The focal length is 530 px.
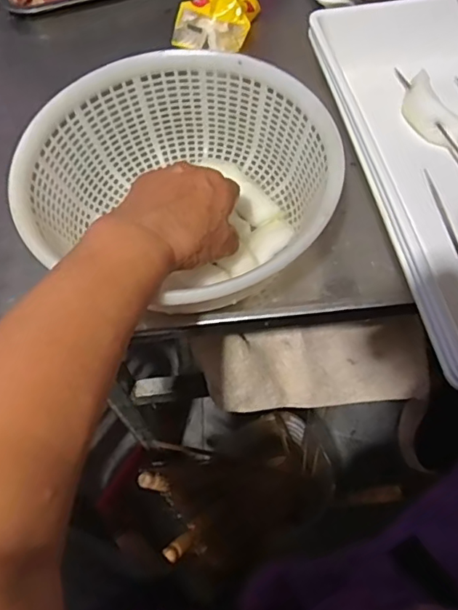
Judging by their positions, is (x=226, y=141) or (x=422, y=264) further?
(x=226, y=141)

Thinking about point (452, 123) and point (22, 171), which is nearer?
point (22, 171)

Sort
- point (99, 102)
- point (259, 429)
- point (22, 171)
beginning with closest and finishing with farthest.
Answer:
point (22, 171) < point (99, 102) < point (259, 429)

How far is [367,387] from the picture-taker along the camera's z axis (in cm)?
61.4

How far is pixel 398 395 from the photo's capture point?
611mm

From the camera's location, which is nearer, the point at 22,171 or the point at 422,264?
the point at 422,264

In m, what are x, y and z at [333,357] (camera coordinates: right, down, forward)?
(0.121, 0.058, 0.612)

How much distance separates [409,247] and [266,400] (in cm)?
28.4

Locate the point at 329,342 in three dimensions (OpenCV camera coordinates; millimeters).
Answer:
(117, 42, 609)

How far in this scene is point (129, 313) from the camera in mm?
292

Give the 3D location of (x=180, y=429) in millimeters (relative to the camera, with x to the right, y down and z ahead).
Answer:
(-80, 209, 942)

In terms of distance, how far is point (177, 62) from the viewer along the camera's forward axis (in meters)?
0.448

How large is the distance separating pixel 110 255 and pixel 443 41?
17.72 inches

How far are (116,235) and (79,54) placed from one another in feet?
1.363

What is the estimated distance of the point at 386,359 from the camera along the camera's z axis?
1.979 ft

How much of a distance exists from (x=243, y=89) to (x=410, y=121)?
0.169 meters

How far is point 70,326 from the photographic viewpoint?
26.4 cm

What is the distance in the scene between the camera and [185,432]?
0.945 metres

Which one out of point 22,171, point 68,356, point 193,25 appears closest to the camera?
point 68,356

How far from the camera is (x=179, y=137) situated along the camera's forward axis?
0.500 m

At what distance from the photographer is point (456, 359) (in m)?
0.321

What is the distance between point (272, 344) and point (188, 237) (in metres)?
0.289

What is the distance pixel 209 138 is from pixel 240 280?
218 millimetres
